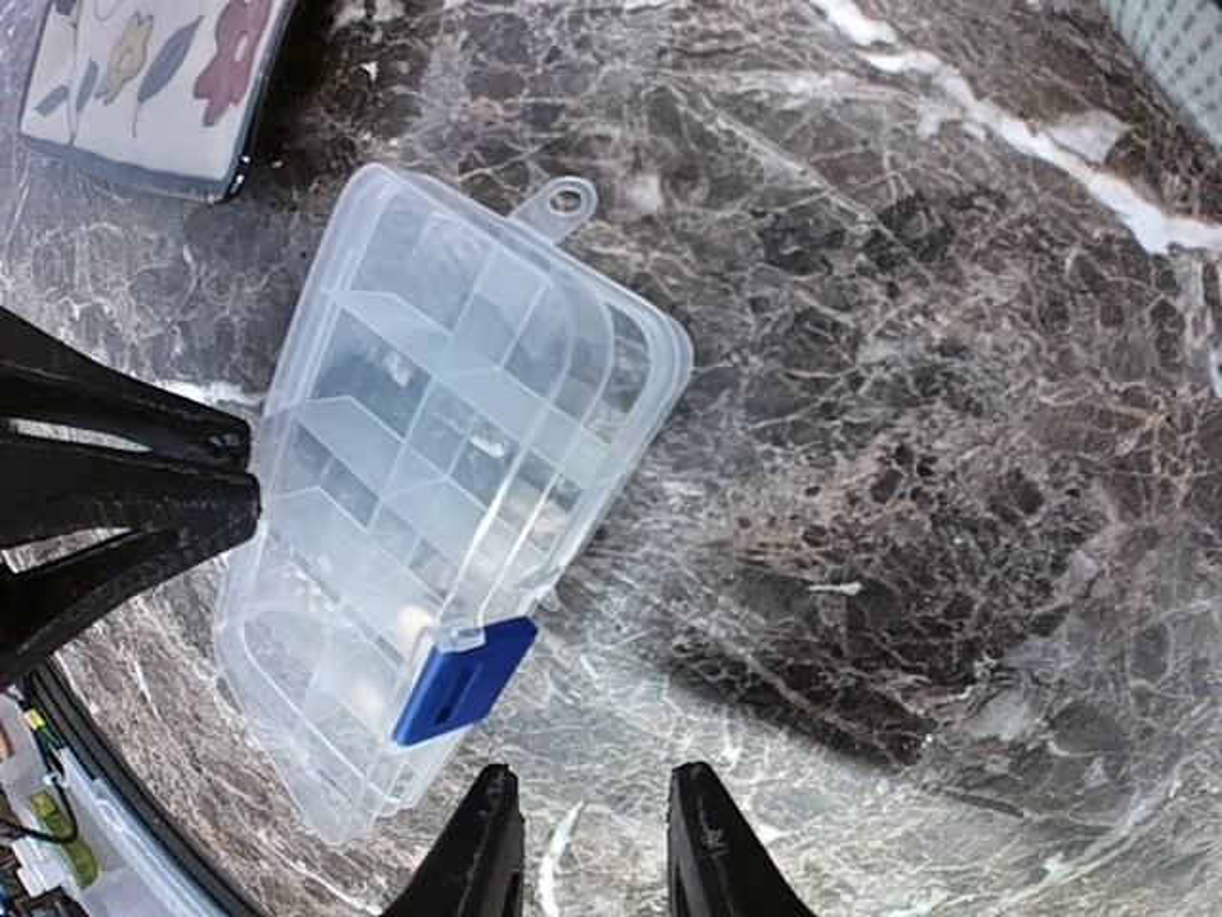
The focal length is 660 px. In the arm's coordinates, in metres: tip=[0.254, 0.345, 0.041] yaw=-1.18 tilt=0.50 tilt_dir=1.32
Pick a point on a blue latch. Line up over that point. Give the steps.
Blue latch: at (461, 686)
Where the gripper would land: (653, 711)
Gap right in the image ≈ -0.020 m
Gap up in the image ≈ 0.017 m
Image right, in the arm's axes = (cos(yaw), sin(yaw)) = (cos(-1.18), sin(-1.18)) = (0.381, -0.925)
Image up, in the arm's axes = (-sin(yaw), cos(yaw)) = (0.925, 0.381)
Move = gap right * image right + gap up * image up = -0.020 * (0.381, -0.925) + 0.017 * (0.925, 0.381) = (0.008, 0.025) m
Goal = tip + move = (0.254, 0.345) + (0.008, 0.025) = (0.262, 0.370) m
Distance to move = sqrt(0.008^2 + 0.025^2) = 0.026 m
Lined up before the move (within 0.02 m)? 0.026 >= 0.02, so no
